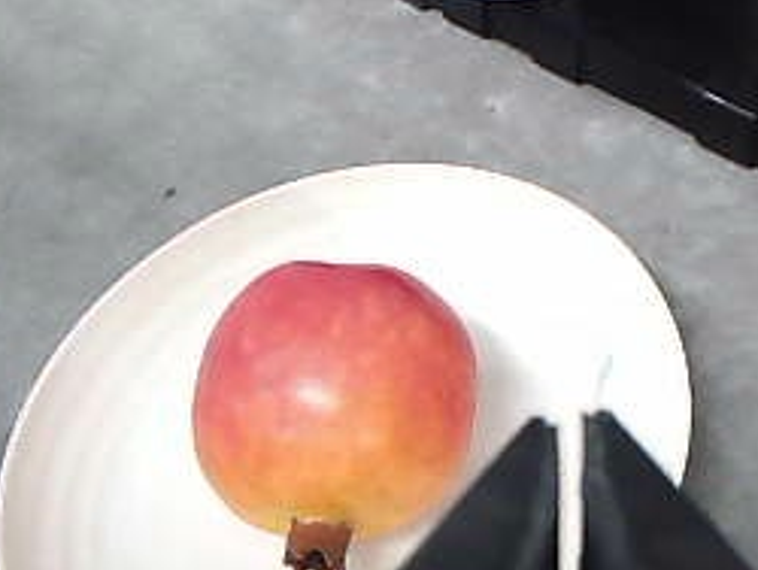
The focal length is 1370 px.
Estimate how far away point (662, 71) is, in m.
0.49
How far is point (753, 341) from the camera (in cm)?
42.9
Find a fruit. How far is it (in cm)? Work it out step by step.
Pixel: (335, 407)
Opposite edges: (230, 506), (438, 298)
Size in the image = √((438 - 230)² + (506 - 298)²) = 294 px
Real size ≈ 7.9 cm
Distance from the camera = focal length · real size / size in the image = 1370 · 7.9 / 294 = 36.8 cm
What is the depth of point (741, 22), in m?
0.52
